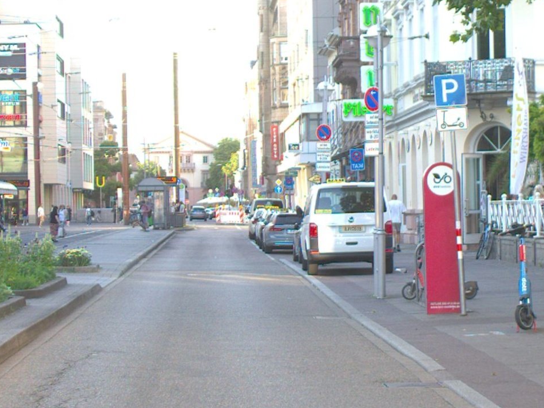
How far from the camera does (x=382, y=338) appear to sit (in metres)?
23.7

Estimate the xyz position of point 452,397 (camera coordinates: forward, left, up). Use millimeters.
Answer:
(16081, -1477, -1578)

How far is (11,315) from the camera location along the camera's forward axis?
23072 mm

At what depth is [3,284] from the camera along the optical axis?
84.8 feet

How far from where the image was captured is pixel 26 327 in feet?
74.2

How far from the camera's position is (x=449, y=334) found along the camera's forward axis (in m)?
23.8

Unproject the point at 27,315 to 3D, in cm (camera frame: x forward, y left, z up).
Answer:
(2460, 308, -140)

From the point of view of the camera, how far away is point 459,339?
22885 mm

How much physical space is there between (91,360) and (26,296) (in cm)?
699

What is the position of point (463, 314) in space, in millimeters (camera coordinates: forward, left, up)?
(26699, -2604, -1489)

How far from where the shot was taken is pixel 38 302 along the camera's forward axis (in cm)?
2633

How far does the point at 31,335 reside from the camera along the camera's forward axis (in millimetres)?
21482

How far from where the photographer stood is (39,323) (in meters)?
23.8
